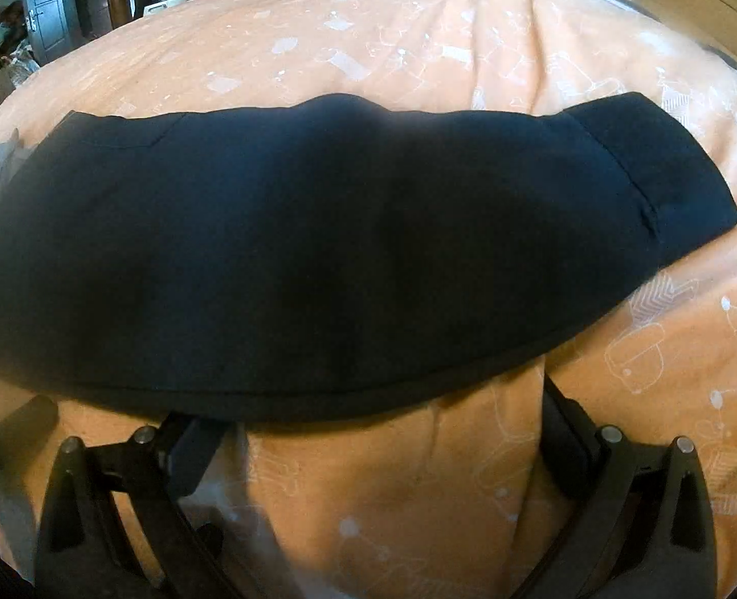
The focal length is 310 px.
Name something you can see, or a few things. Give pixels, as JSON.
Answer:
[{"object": "door", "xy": [48, 14]}, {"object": "orange bedspread", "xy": [686, 366]}, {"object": "cuff", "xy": [676, 177]}]

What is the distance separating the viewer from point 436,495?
6.7 cm

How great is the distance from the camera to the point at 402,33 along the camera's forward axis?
185 millimetres

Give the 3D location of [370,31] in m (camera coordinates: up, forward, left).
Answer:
(0.222, 0.193, 0.000)

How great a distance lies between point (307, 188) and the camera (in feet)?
0.33

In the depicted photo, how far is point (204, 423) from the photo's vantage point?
0.08 m

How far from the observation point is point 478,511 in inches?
2.50

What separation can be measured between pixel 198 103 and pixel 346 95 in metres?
0.11

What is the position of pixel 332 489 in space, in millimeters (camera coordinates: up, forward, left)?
(-49, 71, 9)

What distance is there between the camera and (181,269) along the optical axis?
0.295 feet

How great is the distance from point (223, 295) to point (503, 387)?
0.08 m

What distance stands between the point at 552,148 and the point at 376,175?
0.225 feet

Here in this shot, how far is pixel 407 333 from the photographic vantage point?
79 mm

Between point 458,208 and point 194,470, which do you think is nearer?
point 194,470

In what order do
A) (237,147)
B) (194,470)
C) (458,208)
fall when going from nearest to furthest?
(194,470)
(458,208)
(237,147)

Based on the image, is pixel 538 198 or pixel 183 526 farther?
pixel 538 198

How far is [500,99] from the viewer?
0.13 m

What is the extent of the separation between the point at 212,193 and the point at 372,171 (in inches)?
2.39
